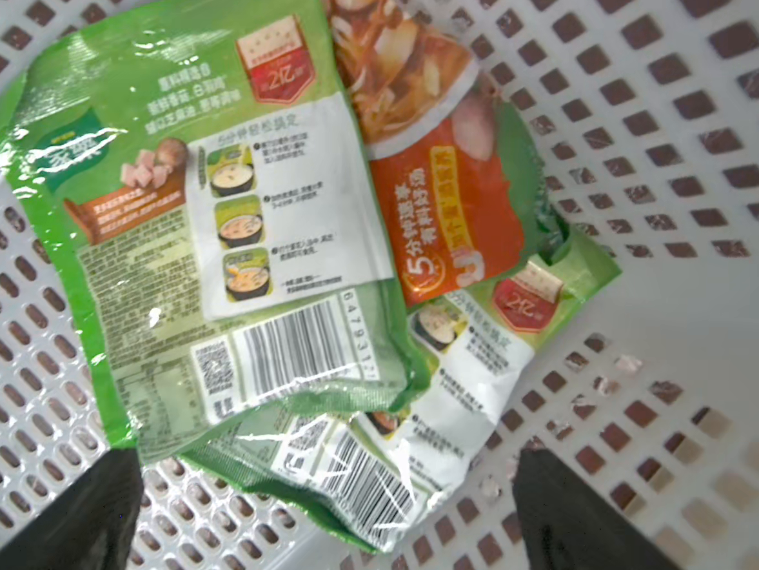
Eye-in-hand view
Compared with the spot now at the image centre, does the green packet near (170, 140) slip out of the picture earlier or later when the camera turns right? earlier
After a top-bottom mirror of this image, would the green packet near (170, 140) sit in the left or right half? left
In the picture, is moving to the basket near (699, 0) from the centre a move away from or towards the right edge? towards
